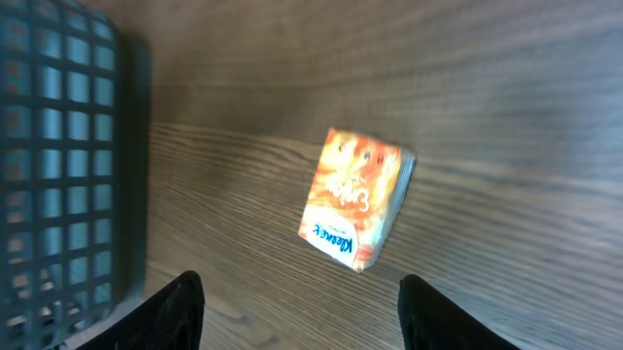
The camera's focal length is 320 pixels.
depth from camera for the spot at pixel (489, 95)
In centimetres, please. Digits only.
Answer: 16.6
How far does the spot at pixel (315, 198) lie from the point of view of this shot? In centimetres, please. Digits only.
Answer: 20.1
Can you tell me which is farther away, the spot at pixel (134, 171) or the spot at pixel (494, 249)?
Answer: spot at pixel (134, 171)
